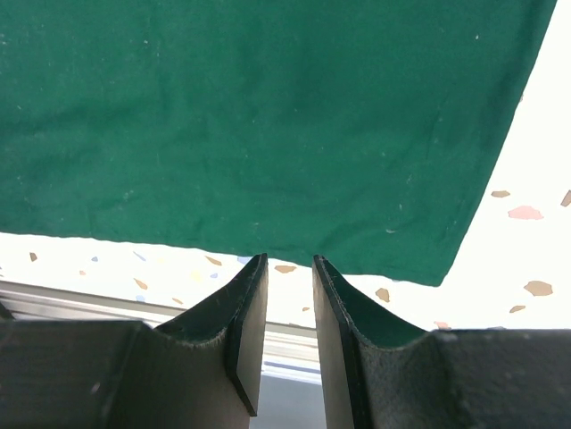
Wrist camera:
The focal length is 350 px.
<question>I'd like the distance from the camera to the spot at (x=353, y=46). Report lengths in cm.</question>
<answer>16.7 cm</answer>
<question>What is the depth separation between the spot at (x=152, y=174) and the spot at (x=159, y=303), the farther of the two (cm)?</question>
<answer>12.4 cm</answer>
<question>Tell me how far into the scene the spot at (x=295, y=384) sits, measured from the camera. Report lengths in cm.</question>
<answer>41.2 cm</answer>
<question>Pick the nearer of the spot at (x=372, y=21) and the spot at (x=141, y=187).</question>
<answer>The spot at (x=372, y=21)</answer>
